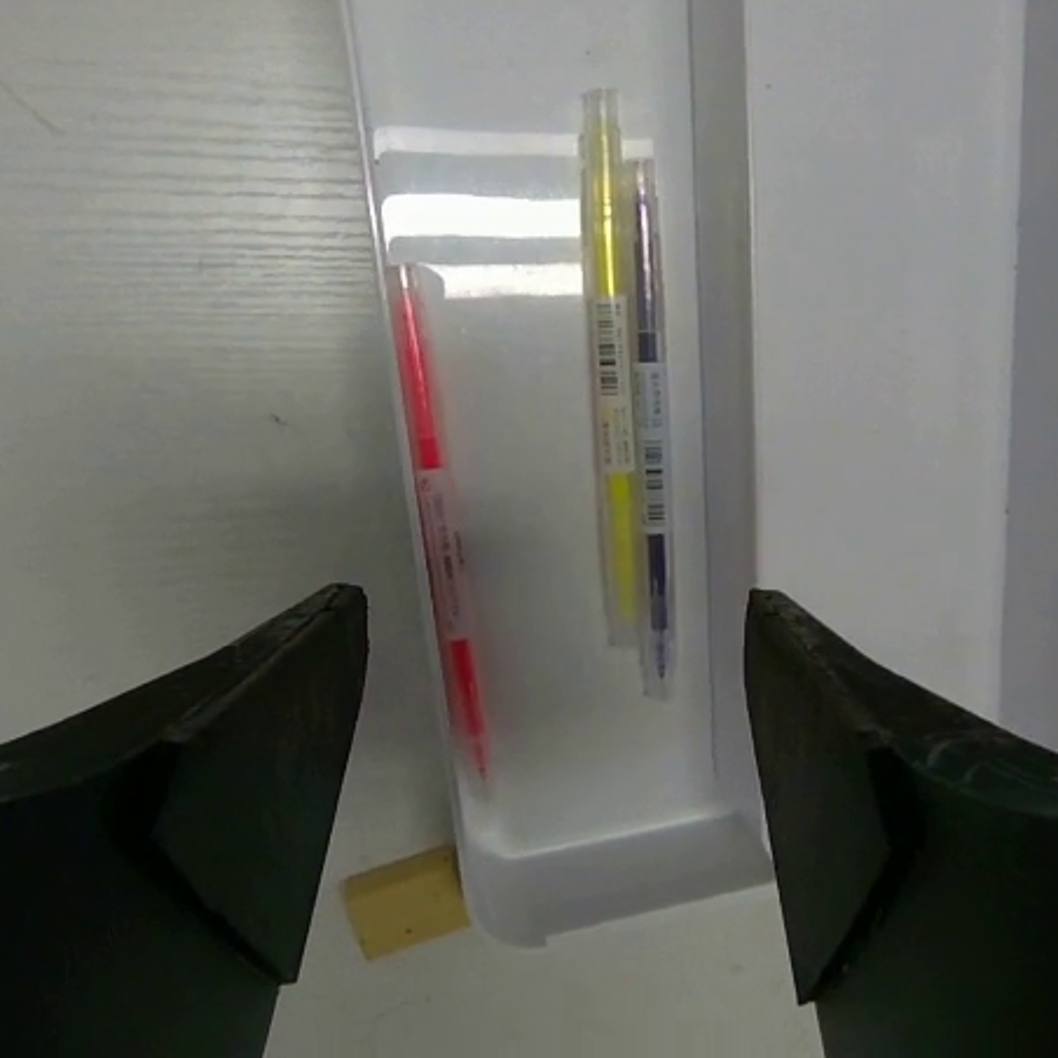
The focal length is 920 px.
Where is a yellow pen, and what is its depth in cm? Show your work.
Location: (605, 190)
Opposite edges: (601, 90), (619, 642)
Apparent span = √((619 − 601)² + (642 − 90)²) = 552 px
Actual span ≈ 15.3 cm
Distance from the camera = focal length × actual span ÷ apparent span = 920 × 15.3 ÷ 552 = 25.5 cm
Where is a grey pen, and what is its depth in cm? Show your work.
Location: (651, 378)
Opposite edges: (643, 160), (659, 696)
Apparent span = √((659 − 643)² + (696 − 160)²) = 536 px
Actual span ≈ 15.4 cm
Distance from the camera = focal length × actual span ÷ apparent span = 920 × 15.4 ÷ 536 = 26.4 cm
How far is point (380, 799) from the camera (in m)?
0.272
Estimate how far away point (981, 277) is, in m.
0.275
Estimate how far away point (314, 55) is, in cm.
22.8
